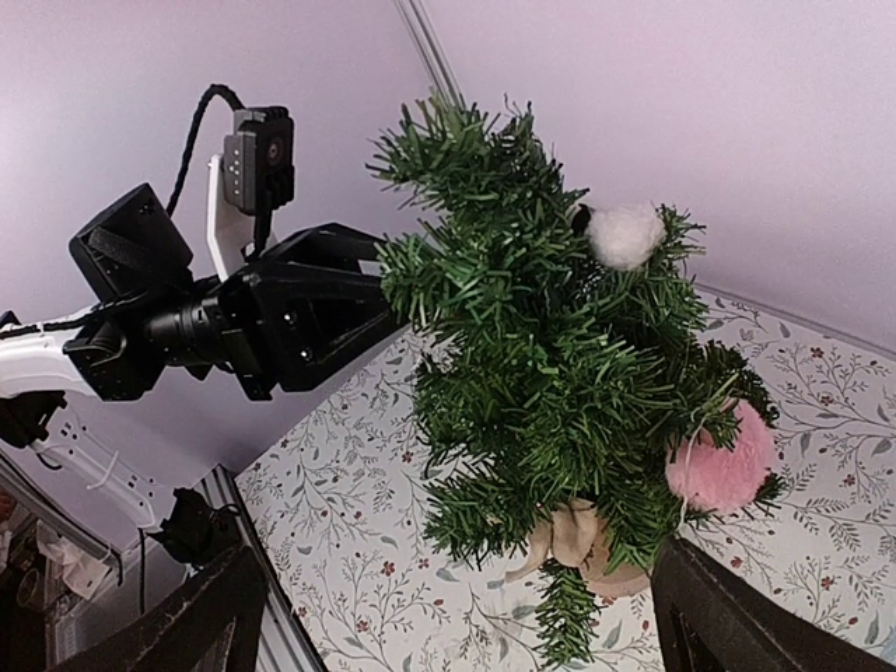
Determine if the end effector, advanced 200 mm along its pointing direction, would still be short of the beige fleece bow-shaped ornament.
No

how much do we translate the arm in the plane normal to the approach direction to target the white pom
Report lengths in millimeters.
81 mm to the right / 40 mm up

What's the left-right separation from the fingertips to the beige fleece bow-shaped ornament? Report lengths in millimeters.
79 mm to the right

Are the gripper and the tree aligned to within 30 mm?
No

Forward gap along the approach axis between gripper tips and the white pom? Report lengths in millimeters.
147 mm

teleop check: sideways distance from claw to the pink fluffy ball? Report lengths in millimeters.
129 mm to the right

How far back from the lens is the tree? Report lengths in millimeters.
194 mm

What is the projected distance from the fingertips to the pink fluffy ball along the approach direction? Report lengths in millimeters.
86 mm

